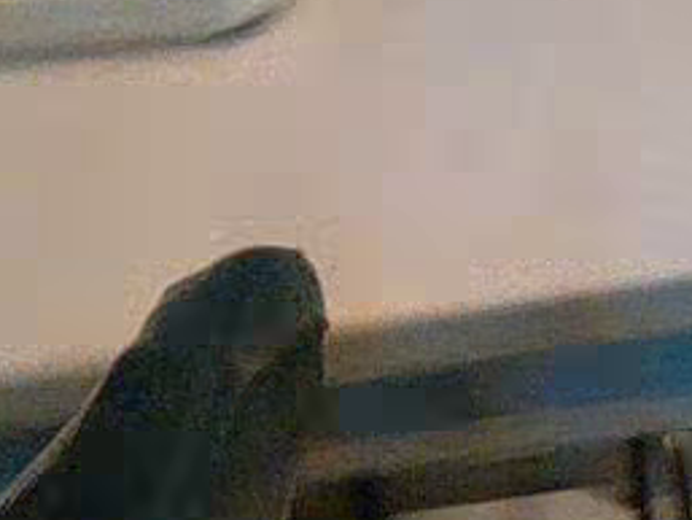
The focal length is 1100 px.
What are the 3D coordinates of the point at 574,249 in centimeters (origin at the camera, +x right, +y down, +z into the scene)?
(4.2, -0.2, 19.7)

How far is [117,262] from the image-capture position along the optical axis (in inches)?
8.66

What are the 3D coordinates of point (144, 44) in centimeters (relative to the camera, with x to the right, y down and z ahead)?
(-5.2, -5.6, 29.2)

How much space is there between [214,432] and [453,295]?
12.6 cm

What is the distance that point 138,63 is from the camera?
28.4 centimetres

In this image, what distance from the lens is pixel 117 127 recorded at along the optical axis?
26.0 centimetres

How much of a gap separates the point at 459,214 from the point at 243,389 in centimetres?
13.9

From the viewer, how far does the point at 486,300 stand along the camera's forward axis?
0.629ft

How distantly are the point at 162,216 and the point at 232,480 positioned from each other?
0.161m

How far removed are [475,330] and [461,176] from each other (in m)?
0.040

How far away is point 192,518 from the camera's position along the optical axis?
6.5 cm

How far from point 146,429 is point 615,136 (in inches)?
6.68

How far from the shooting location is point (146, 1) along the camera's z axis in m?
0.288

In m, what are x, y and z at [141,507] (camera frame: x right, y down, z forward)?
(-0.011, 0.014, 0.065)

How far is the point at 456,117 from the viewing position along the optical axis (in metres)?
0.238

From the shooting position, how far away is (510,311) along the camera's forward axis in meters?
0.191

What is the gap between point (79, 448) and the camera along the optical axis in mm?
71

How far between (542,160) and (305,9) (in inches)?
3.90
